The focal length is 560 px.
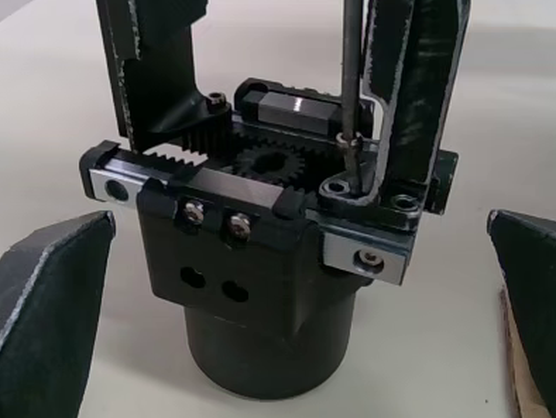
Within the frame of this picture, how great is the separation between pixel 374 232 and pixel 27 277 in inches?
2.50

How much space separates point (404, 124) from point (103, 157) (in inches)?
2.68

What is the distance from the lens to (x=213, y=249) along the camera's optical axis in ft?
0.359

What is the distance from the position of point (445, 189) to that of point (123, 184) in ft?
0.232

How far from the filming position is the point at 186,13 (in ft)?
0.383

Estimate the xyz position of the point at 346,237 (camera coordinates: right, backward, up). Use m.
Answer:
(0.013, -0.107, -0.005)

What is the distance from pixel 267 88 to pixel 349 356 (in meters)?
0.078

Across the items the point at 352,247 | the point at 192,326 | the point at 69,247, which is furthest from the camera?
the point at 192,326

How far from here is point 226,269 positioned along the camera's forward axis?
4.39 inches

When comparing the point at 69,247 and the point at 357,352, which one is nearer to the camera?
the point at 69,247

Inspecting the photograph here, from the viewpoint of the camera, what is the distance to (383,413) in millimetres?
144

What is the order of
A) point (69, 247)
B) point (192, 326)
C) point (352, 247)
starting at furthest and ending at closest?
point (192, 326)
point (352, 247)
point (69, 247)

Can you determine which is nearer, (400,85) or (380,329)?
(400,85)

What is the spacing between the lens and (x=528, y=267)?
0.299ft

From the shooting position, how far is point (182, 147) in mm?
134

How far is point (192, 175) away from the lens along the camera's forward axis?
0.116 m

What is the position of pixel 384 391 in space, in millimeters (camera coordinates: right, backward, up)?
(28, -149, -48)

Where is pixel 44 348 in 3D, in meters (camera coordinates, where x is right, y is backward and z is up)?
(-0.030, -0.070, -0.018)

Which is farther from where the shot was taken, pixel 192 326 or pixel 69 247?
pixel 192 326

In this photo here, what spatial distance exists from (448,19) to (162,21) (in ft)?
0.182

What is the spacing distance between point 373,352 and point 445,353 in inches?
0.79

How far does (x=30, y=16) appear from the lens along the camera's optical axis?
1.214 ft

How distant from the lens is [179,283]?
0.120 m
